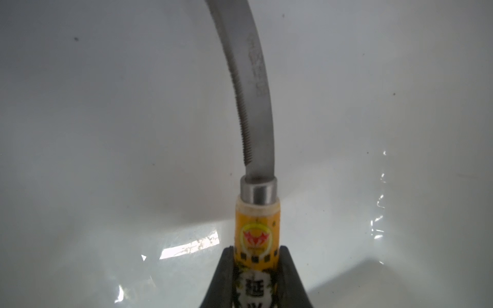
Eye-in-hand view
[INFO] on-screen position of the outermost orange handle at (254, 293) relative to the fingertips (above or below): below
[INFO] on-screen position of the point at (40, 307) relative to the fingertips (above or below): below
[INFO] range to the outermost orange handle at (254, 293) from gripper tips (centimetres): 2.9
